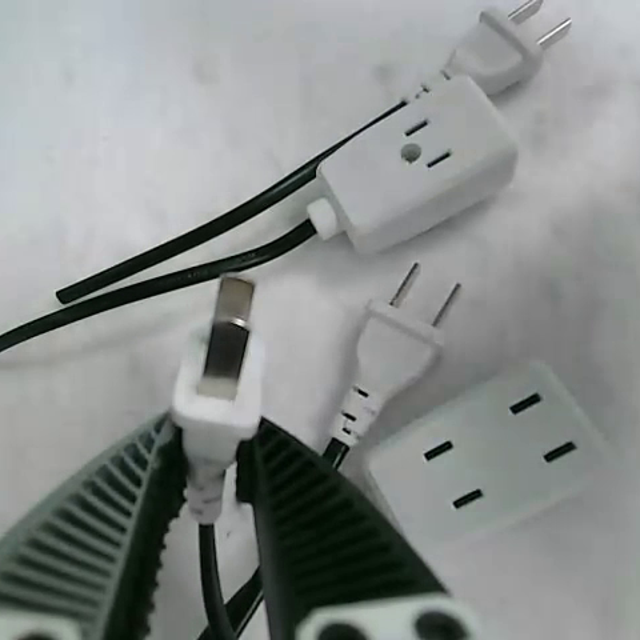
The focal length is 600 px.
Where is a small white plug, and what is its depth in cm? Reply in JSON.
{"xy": [398, 350], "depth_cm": 16.0}
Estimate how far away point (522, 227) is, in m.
0.17
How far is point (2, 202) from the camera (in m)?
0.23
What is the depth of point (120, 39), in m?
0.24
